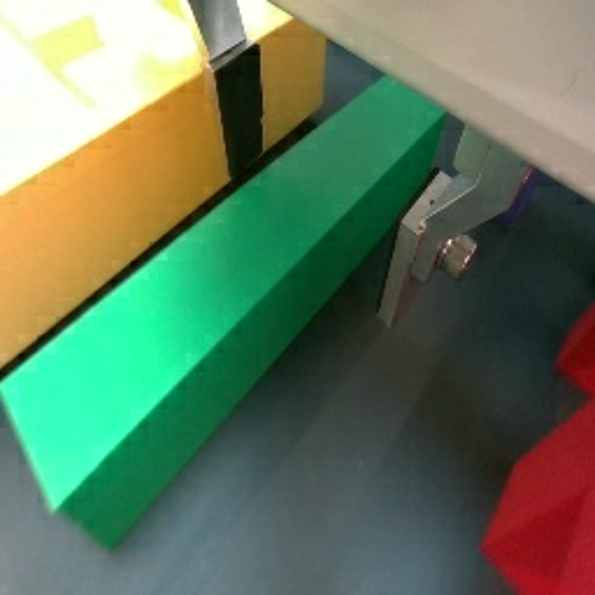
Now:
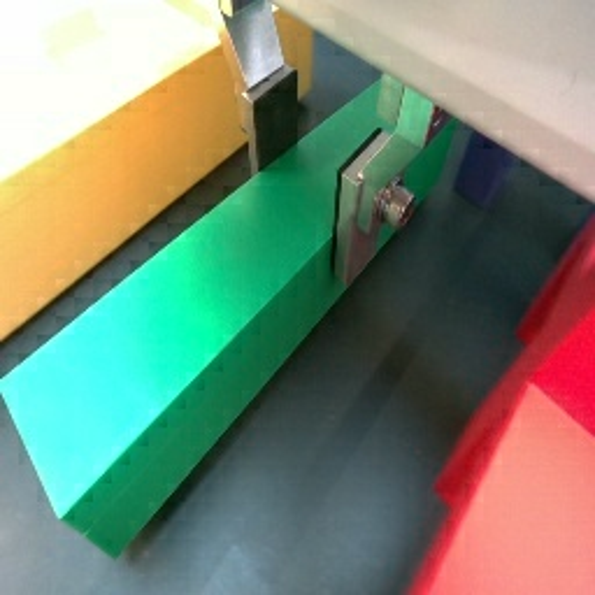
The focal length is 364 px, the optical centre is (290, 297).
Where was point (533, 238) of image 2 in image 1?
[566, 261]
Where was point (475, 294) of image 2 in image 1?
[508, 322]
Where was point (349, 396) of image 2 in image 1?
[376, 438]
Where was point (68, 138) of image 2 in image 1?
[67, 155]
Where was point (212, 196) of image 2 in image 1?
hidden
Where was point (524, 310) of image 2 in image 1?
[562, 340]
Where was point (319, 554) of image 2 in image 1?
out of view
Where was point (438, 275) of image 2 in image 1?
[466, 302]
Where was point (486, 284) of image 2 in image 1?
[519, 312]
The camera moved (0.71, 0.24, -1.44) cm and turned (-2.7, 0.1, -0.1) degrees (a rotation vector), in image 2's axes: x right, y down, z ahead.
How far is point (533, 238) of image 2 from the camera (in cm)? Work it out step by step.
Match in image 1: (566, 261)
Lens distortion: small, but non-square pixels can throw off triangulation
Estimated depth ≈ 19.7 cm
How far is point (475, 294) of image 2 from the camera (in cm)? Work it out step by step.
Match in image 1: (508, 322)
Lens distortion: small
Corrected for the turn = (508, 322) rotated by (2.7, -0.1, 0.1) degrees = (507, 305)
Disparity in x = 507 - 475 = 32 px
Pixels from centre = 507 - 290 = 217 px
Depth = (focal length · move right - pixels from centre · move ahead) / disparity = (364 · 0.71 - 217 · (-1.44)) / 32 = (258.44 - (-312.48)) / 32 = 570.92 / 32 = 17.8 cm
